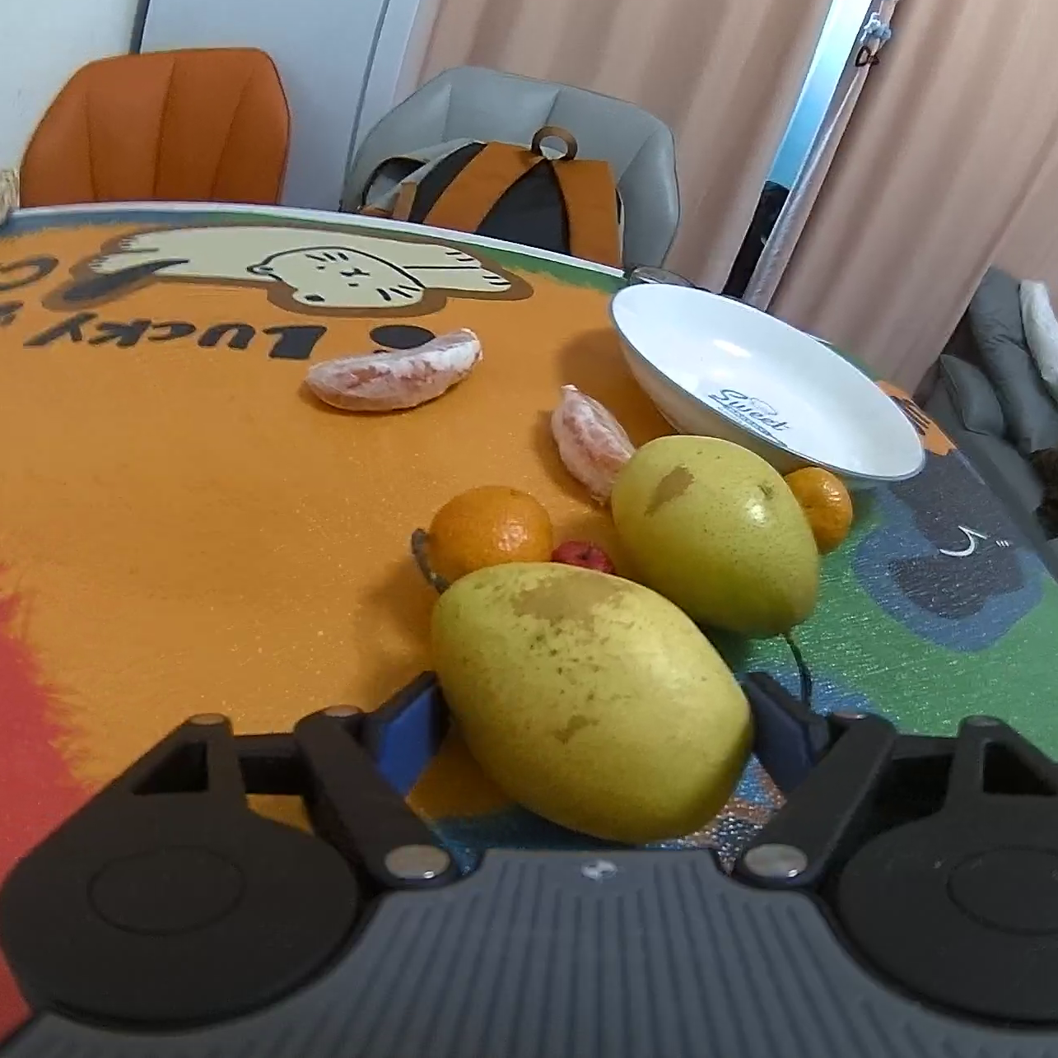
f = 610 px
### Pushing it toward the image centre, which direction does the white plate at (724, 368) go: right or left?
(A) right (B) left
B

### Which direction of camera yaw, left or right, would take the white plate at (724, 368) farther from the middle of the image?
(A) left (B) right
A

